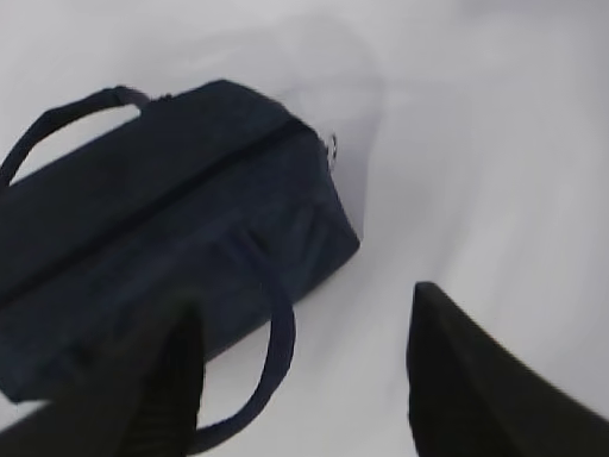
Query: Report the point-to-point distance between the bag at pixel (150, 237) and the surface at (542, 125).
a: 0.341m b: 0.660m
Result: a
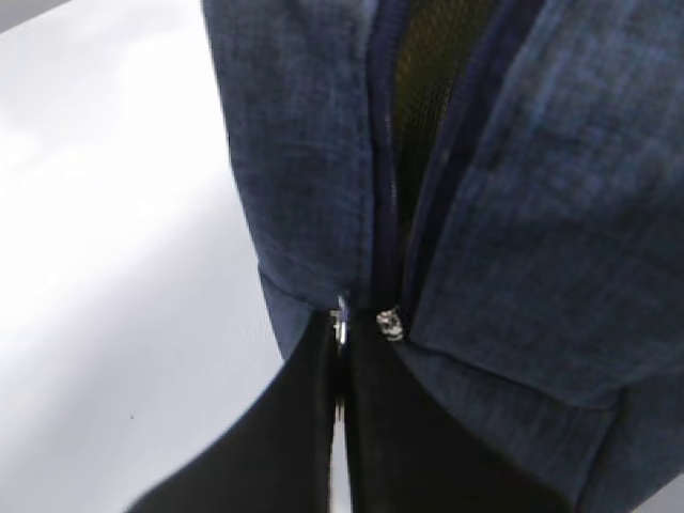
Query: Report the point-to-point distance between the surface at (5, 399) and the surface at (73, 462).
a: 0.054m b: 0.027m
Result: a
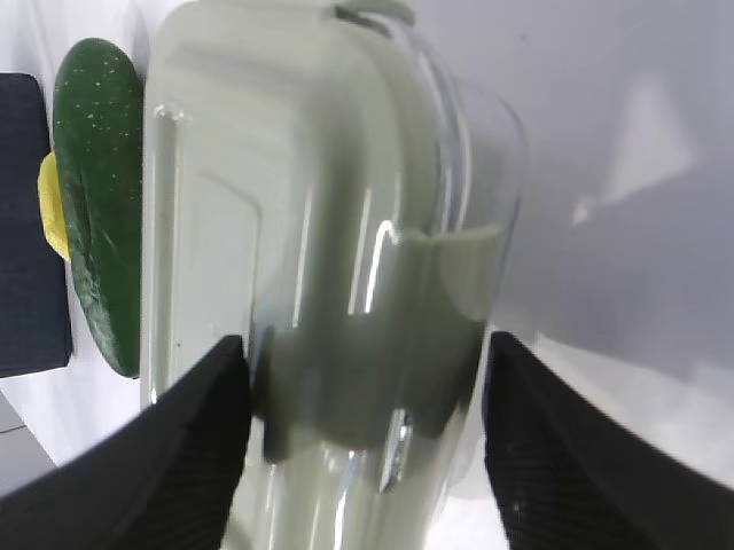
Query: Report the point-to-point distance between the surface at (578, 198) and the lunch box at pixel (334, 253).
a: 0.101m b: 0.034m c: 0.059m
Result: c
